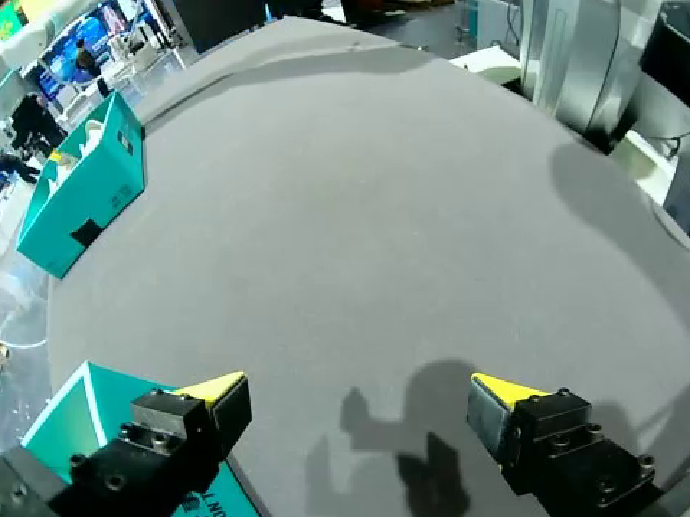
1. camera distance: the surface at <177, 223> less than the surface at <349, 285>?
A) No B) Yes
A)
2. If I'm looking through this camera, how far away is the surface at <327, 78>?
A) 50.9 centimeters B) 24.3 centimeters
A)
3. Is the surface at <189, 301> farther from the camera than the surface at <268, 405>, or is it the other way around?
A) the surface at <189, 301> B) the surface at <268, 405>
A)
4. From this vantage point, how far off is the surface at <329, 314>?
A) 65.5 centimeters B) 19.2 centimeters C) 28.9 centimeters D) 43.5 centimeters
C)
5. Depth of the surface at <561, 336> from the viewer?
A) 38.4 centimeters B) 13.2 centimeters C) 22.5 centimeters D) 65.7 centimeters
C)
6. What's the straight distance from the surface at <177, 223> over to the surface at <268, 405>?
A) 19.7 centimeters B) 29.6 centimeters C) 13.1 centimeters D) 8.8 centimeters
B)
